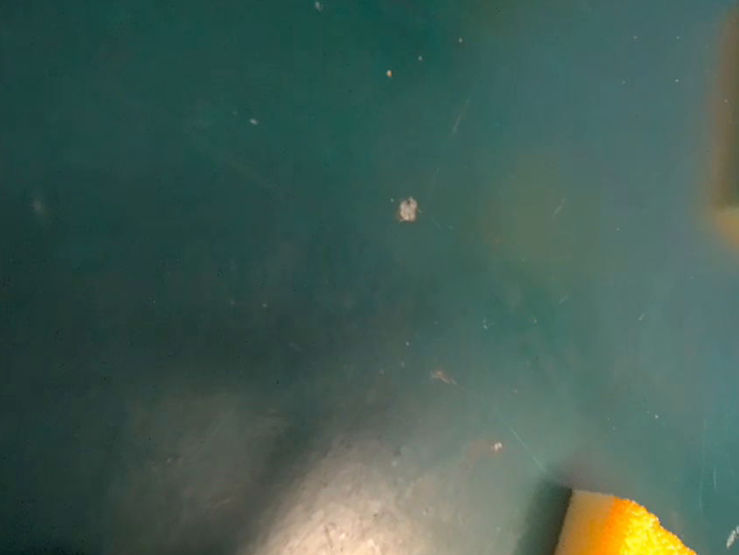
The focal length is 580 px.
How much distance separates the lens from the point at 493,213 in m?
0.155

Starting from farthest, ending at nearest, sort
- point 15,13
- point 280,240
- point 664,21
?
point 664,21 > point 280,240 > point 15,13

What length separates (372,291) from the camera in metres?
0.133

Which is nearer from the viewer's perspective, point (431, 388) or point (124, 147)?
point (124, 147)

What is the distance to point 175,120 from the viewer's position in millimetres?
111

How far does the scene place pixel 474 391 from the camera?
0.490ft

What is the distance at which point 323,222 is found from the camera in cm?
12.7

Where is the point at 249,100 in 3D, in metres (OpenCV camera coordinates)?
(-0.024, -0.033, 0.119)

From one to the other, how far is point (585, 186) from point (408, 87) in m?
0.071

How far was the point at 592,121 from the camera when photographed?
18.1 centimetres

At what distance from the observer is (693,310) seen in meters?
0.212

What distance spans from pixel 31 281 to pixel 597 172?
0.156 metres

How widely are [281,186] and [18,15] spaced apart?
0.165 feet

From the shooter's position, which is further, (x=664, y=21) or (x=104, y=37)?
(x=664, y=21)

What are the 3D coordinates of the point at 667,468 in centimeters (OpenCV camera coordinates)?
(10.4, 6.2, 19.6)

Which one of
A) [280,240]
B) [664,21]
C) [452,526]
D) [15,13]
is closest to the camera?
[15,13]

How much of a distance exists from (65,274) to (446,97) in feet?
0.308

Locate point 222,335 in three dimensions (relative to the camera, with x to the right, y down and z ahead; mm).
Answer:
(-27, 10, 115)

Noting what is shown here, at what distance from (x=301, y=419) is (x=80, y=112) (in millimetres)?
67

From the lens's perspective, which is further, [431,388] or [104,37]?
[431,388]

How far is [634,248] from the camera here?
191 mm

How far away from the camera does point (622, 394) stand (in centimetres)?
18.4
